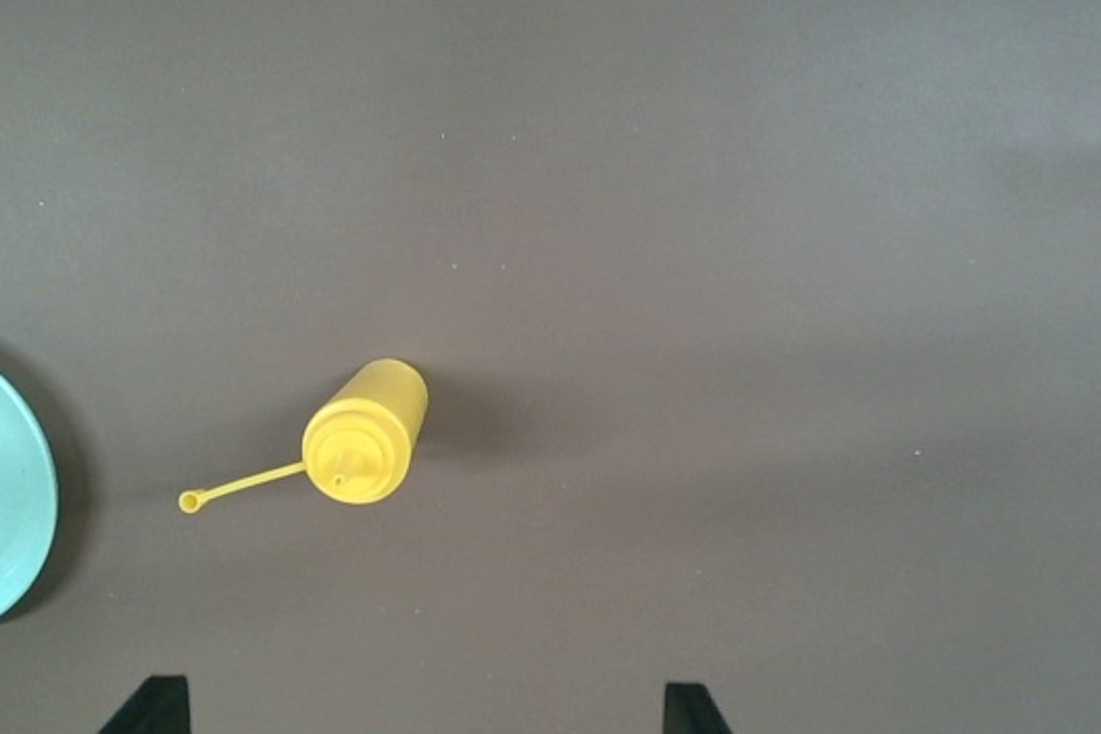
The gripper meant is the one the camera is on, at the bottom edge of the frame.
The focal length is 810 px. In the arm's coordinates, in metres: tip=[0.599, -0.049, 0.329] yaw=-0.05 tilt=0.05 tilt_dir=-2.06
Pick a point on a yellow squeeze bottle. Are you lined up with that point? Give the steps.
Yellow squeeze bottle: at (359, 443)
Where the gripper would land: (474, 418)
Error right in the image ≈ -0.045 m
Error up in the image ≈ 0.016 m, after correcting for the viewing angle (in raw pixels, the point is below the landing spot)
Image right, in the arm's axes = (cos(yaw), sin(yaw)) = (cos(-0.05), sin(-0.05)) = (0.999, -0.050)
Image up, in the arm's axes = (-sin(yaw), cos(yaw)) = (0.050, 0.999)
Move = error right × image right + error up × image up = -0.045 × (0.999, -0.050) + 0.016 × (0.050, 0.999) = (-0.044, 0.018) m
New position = tip + move = (0.599, -0.049) + (-0.044, 0.018) = (0.555, -0.031) m
Distance to move = √((-0.044)² + 0.018²) = 0.048 m
Lined up (within 0.02 m)? 0.048 ≥ 0.02, so no
